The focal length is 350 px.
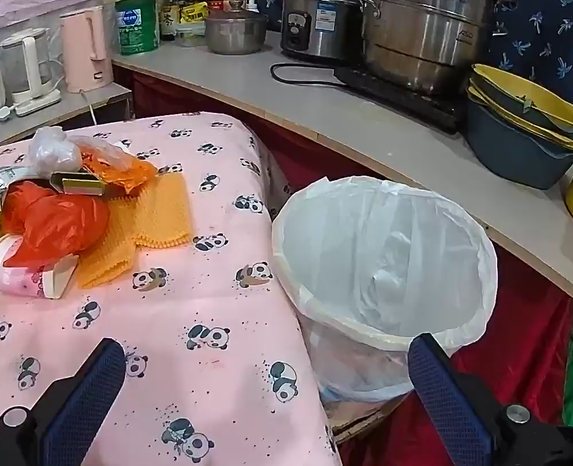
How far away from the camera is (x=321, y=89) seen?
2.258 feet

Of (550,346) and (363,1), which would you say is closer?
(550,346)

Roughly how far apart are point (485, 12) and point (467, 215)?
1.380 ft

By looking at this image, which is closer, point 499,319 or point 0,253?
point 0,253

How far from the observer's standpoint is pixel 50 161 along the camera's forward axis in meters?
0.317

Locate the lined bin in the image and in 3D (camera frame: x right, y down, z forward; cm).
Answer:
(386, 260), at (14.6, 3.9, 50.0)

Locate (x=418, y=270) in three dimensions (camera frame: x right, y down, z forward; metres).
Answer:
(0.185, 0.051, 0.471)

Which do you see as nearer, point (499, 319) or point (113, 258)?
point (113, 258)

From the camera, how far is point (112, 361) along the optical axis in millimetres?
93

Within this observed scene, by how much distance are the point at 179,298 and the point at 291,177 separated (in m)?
0.489

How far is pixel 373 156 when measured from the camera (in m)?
0.482

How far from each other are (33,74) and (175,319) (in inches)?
32.87

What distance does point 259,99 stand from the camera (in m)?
0.617

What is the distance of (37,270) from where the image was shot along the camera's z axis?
10.68 inches

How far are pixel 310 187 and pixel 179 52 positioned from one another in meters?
0.752

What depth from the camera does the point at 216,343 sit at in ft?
0.901

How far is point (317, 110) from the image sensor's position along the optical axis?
0.595 m

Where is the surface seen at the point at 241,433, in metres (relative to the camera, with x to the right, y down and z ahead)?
(-0.030, 0.140, 0.219)
